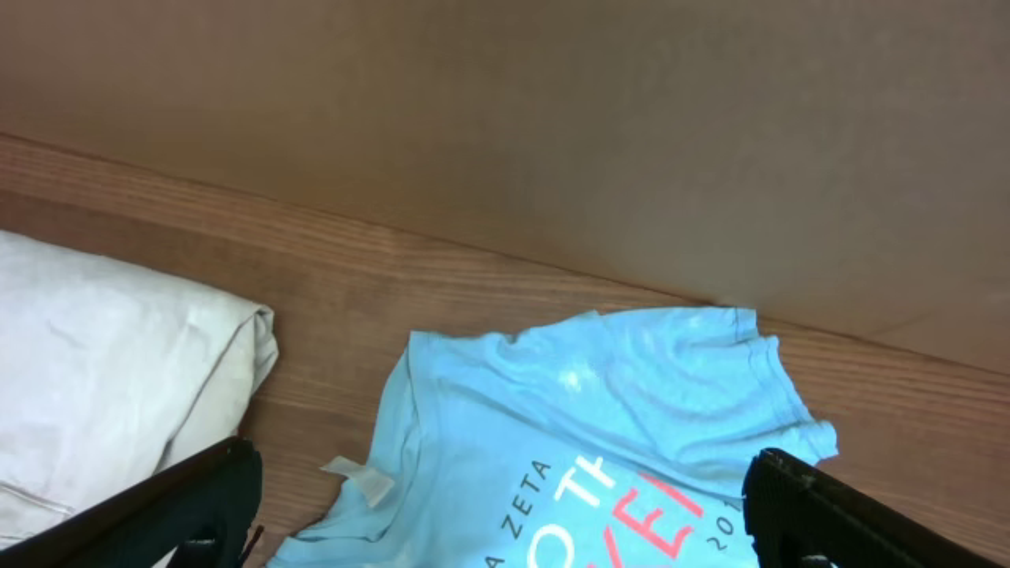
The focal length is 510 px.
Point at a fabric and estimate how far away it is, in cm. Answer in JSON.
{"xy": [573, 433], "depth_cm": 40.8}
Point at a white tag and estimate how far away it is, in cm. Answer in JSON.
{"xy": [373, 482], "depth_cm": 37.1}
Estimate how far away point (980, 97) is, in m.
0.20
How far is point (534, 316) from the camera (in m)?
0.44
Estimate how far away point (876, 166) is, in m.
0.25
